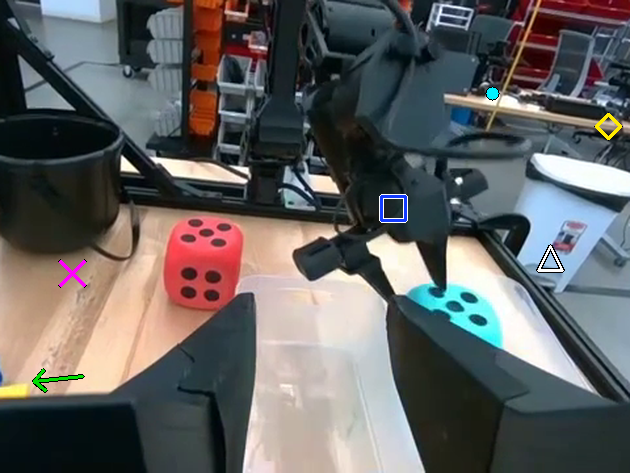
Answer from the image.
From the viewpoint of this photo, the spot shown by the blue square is 1.1 ft away.
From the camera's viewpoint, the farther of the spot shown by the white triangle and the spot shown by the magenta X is the spot shown by the white triangle.
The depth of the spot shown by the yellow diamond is 7.5 ft.
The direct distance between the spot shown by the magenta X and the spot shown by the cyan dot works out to 7.9 ft.
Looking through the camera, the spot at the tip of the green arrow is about 1.1 ft away.
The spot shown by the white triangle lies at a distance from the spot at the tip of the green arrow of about 7.5 ft.
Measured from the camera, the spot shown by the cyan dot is 7.7 ft away.
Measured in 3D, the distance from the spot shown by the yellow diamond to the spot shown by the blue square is 8.2 ft.
